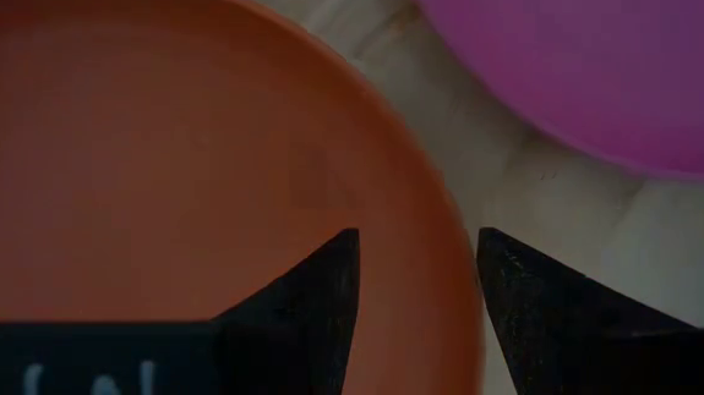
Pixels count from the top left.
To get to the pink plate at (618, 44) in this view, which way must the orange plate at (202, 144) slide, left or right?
Right

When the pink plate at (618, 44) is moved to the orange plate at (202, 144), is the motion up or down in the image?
Down

